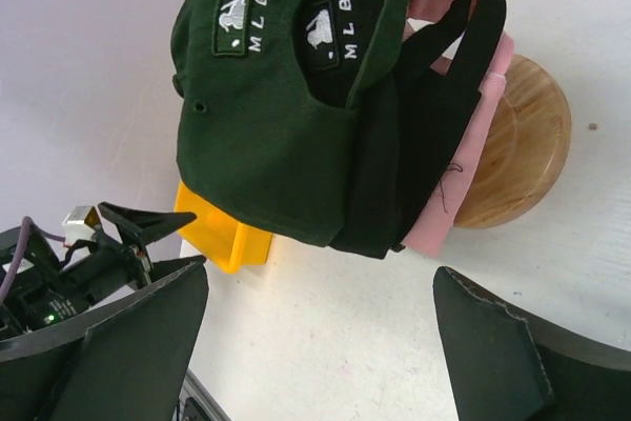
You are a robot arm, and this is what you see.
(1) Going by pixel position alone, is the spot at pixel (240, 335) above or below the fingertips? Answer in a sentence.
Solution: The spot at pixel (240, 335) appears below the fingertips in the shot.
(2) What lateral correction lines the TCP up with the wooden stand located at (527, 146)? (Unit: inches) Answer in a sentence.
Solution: The lateral move that lines the hand up with the wooden stand located at (527, 146) is 6.1 in right.
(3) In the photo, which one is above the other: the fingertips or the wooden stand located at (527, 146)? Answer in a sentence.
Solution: In the photo, the wooden stand located at (527, 146) is above the fingertips.
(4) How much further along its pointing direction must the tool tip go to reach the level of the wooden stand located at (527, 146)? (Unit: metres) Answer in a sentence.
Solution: To be level with the wooden stand located at (527, 146), the gripper must still advance 0.173 m.
